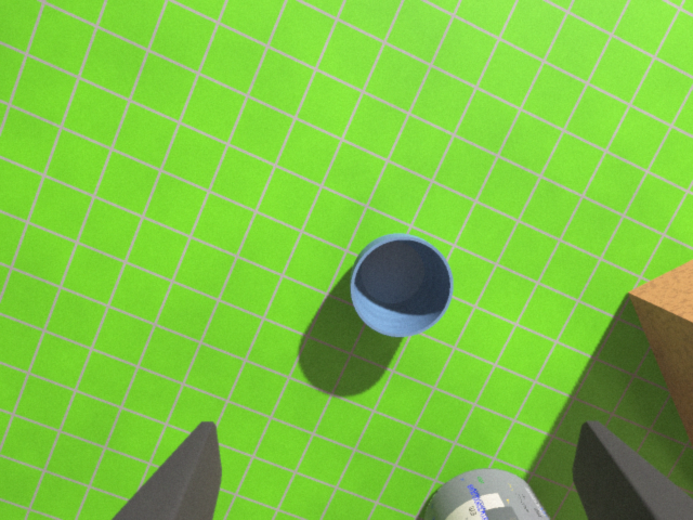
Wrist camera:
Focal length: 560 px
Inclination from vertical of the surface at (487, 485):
0°
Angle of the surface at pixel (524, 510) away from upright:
0°
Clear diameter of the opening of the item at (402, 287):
0.043 meters
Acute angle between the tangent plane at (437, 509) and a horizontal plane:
90°
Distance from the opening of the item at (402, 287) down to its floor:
0.031 meters
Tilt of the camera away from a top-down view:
12°
